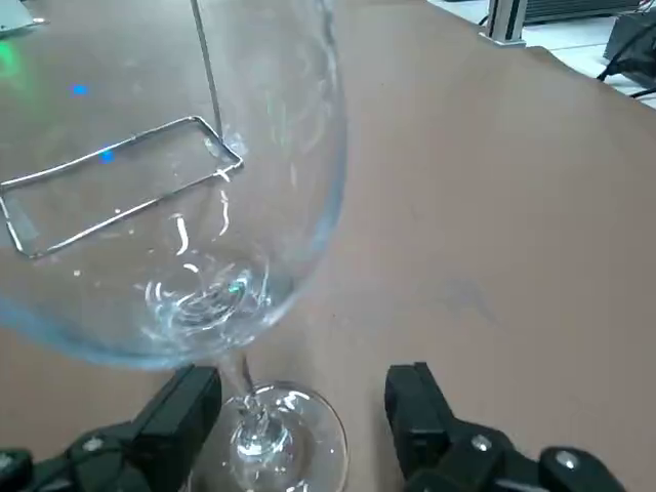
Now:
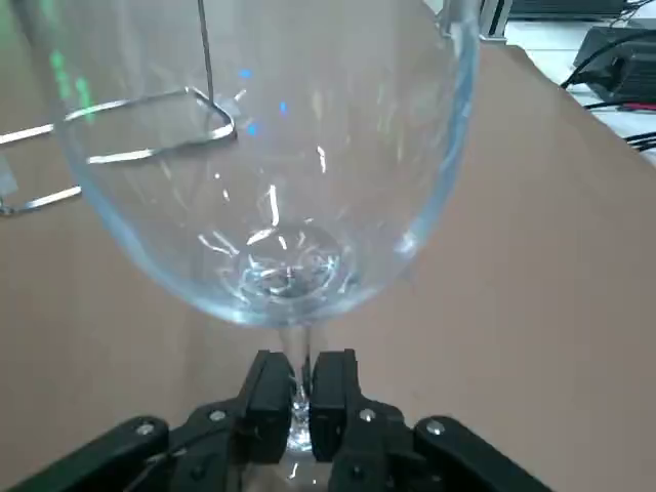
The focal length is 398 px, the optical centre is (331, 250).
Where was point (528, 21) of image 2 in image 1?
[543, 23]
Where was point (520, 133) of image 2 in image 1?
[564, 130]
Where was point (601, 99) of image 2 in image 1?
[643, 87]
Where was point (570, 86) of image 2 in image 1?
[607, 78]
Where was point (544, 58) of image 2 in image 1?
[571, 55]
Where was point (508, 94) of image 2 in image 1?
[542, 93]
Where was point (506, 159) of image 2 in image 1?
[556, 157]
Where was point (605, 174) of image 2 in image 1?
out of view
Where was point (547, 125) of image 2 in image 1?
[593, 118]
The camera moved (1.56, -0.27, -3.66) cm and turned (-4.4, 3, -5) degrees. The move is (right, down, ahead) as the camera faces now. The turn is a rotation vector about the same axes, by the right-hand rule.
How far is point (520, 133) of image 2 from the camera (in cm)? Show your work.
In image 1: (564, 130)
Lens distortion: small
Corrected for the turn = (564, 130) rotated by (4.4, -3, 5) degrees = (553, 120)
Shift in x = 553 - 520 = 33 px
Pixels from centre = 553 - 331 = 222 px
Depth = (focal length × move right - pixels from centre × move ahead) / shift = (398 × 1.56 - 222 × (-3.66)) / 33 = (620.88 - (-812.52)) / 33 = 1433.4 / 33 = 43.4 cm
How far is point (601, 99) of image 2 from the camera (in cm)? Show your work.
In image 1: (643, 87)
Lens distortion: small
Corrected for the turn = (643, 87) rotated by (4.4, -3, 5) degrees = (634, 85)
Shift in x = 634 - 601 = 33 px
Pixels from centre = 634 - 331 = 303 px
Depth = (focal length × move right - pixels from centre × move ahead) / shift = (398 × 1.56 - 303 × (-3.66)) / 33 = (620.88 - (-1108.98)) / 33 = 1729.86 / 33 = 52.4 cm
